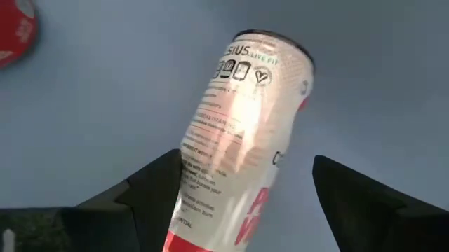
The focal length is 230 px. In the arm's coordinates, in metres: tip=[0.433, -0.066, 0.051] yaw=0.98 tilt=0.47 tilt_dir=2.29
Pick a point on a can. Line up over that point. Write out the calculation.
Can: at (234, 143)
Going straight down, the gripper lands at: (248, 166)
Offset right in the picture ~ -0.009 m
Offset up in the picture ~ 0.010 m
Picture right, in the arm's axes = (cos(yaw), sin(yaw)) = (cos(0.98), sin(0.98)) = (0.557, 0.830)
Picture up, in the arm's axes = (-sin(yaw), cos(yaw)) = (-0.830, 0.557)
Move = offset right * picture right + offset up * picture up = -0.009 * (0.557, 0.830) + 0.010 * (-0.830, 0.557) = (-0.013, -0.002) m
Goal = tip + move = (0.433, -0.066) + (-0.013, -0.002) = (0.420, -0.068) m
Distance to move = sqrt((-0.013)**2 + (-0.002)**2) = 0.013 m
Lined up before the move (within 0.02 m)? 0.013 < 0.02, so yes
